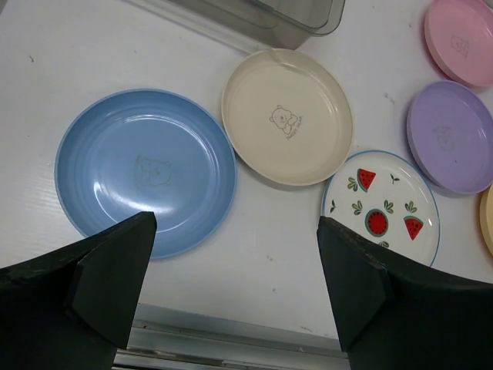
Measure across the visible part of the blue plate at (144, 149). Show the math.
Real size ≈ 19.9 cm
Edge pixels: (62, 141), (231, 199)
Size in the image = √((231 - 62)² + (199 - 141)²) = 179 px
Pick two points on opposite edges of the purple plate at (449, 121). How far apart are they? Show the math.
Real size ≈ 19.3 cm
Edge pixels: (450, 82), (450, 190)
Size in the image = 190 - 82 = 108 px
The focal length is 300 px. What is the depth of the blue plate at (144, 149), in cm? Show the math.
Depth = focal length · real size / size in the image = 300 · 19.9 / 179 = 33.4 cm
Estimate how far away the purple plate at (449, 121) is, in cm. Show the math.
Depth = focal length · real size / size in the image = 300 · 19.3 / 108 = 53.6 cm
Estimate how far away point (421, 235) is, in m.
0.470
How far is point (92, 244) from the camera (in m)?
0.099
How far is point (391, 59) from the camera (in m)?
0.518
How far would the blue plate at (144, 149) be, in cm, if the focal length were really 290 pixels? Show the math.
Depth = focal length · real size / size in the image = 290 · 19.9 / 179 = 32.2 cm
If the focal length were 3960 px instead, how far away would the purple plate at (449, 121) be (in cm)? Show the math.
Depth = focal length · real size / size in the image = 3960 · 19.3 / 108 = 707.7 cm
